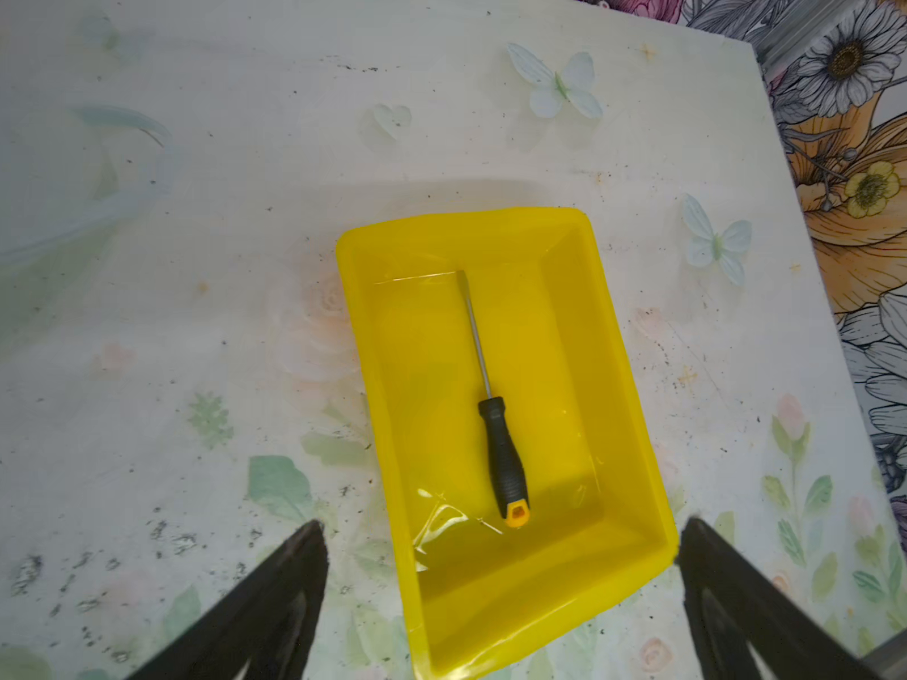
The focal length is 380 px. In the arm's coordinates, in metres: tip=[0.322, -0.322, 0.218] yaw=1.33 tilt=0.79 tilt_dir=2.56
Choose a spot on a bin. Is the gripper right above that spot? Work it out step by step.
Bin: pixel (616, 377)
Where the gripper would land: (414, 480)
Error right in the image ≈ 0.136 m
Error up in the image ≈ 0.067 m
Image right, in the arm's axes = (cos(yaw), sin(yaw)) = (cos(1.33), sin(1.33)) = (0.238, 0.971)
Image up, in the arm's axes = (-sin(yaw), cos(yaw)) = (-0.971, 0.238)
Move = error right × image right + error up × image up = 0.136 × (0.238, 0.971) + 0.067 × (-0.971, 0.238) = (-0.033, 0.148) m
New position = tip + move = (0.322, -0.322) + (-0.033, 0.148) = (0.289, -0.174) m
Distance to move = √((-0.033)² + 0.148²) = 0.152 m
Lined up (within 0.02 m)? 0.152 ≥ 0.02, so no
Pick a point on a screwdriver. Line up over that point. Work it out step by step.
Screwdriver: pixel (499, 447)
Where the gripper would land: (414, 480)
Error right in the image ≈ 0.060 m
Error up in the image ≈ 0.021 m
Image right, in the arm's axes = (cos(yaw), sin(yaw)) = (cos(1.33), sin(1.33)) = (0.238, 0.971)
Image up, in the arm's axes = (-sin(yaw), cos(yaw)) = (-0.971, 0.238)
Move = error right × image right + error up × image up = 0.060 × (0.238, 0.971) + 0.021 × (-0.971, 0.238) = (-0.006, 0.063) m
New position = tip + move = (0.322, -0.322) + (-0.006, 0.063) = (0.316, -0.259) m
Distance to move = √((-0.006)² + 0.063²) = 0.063 m
Lined up before the move (within 0.02 m)? 0.063 ≥ 0.02, so no
